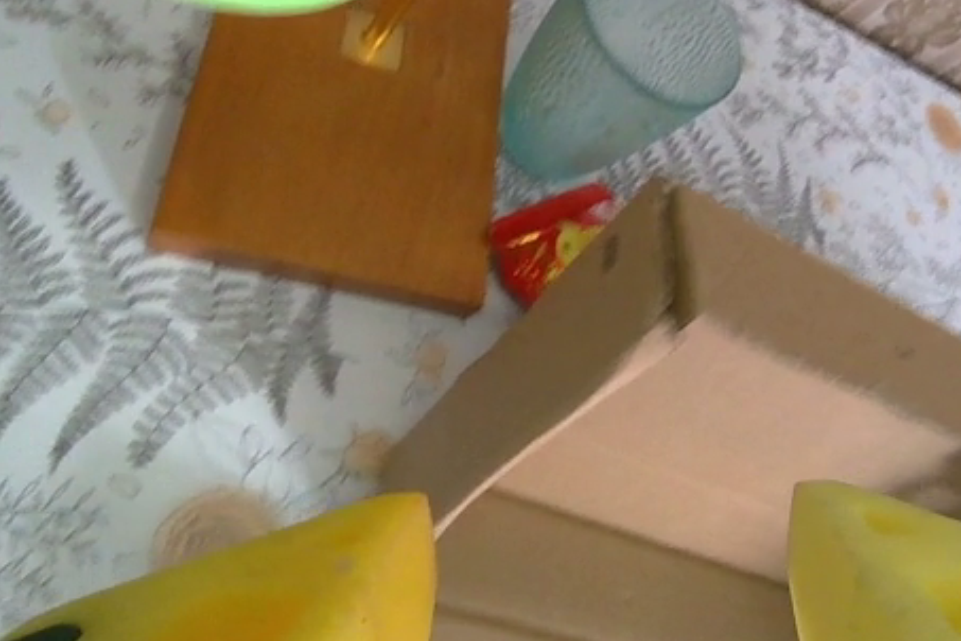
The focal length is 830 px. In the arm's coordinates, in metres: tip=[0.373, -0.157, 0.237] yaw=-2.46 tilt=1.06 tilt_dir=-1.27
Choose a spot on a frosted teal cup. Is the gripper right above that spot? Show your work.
Frosted teal cup: pixel (612, 58)
Where the gripper would land: (228, 615)
Gap right in the picture ≈ 0.076 m
Gap up in the picture ≈ 0.176 m
Picture right, in the arm's axes = (cos(yaw), sin(yaw)) = (cos(-2.46), sin(-2.46)) = (-0.777, -0.630)
Picture up, in the arm's axes = (-sin(yaw), cos(yaw)) = (0.630, -0.777)
Move = gap right × picture right + gap up × picture up = 0.076 × (-0.777, -0.630) + 0.176 × (0.630, -0.777) = (0.052, -0.185) m
Goal = tip + move = (0.373, -0.157) + (0.052, -0.185) = (0.425, -0.342) m
Distance to move = √(0.052² + (-0.185)²) = 0.192 m
Lined up (within 0.02 m)? 0.192 ≥ 0.02, so no
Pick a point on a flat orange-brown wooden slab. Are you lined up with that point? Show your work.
Flat orange-brown wooden slab: pixel (338, 141)
Where the gripper would land: (228, 615)
Gap right in the picture ≈ 0.005 m
Gap up in the picture ≈ 0.163 m
Picture right, in the arm's axes = (cos(yaw), sin(yaw)) = (cos(-2.46), sin(-2.46)) = (-0.777, -0.630)
Picture up, in the arm's axes = (-sin(yaw), cos(yaw)) = (0.630, -0.777)
Move = gap right × picture right + gap up × picture up = 0.005 × (-0.777, -0.630) + 0.163 × (0.630, -0.777) = (0.099, -0.130) m
Goal = tip + move = (0.373, -0.157) + (0.099, -0.130) = (0.472, -0.287) m
Distance to move = √(0.099² + (-0.130)²) = 0.163 m
Lined up (within 0.02 m)? 0.163 ≥ 0.02, so no
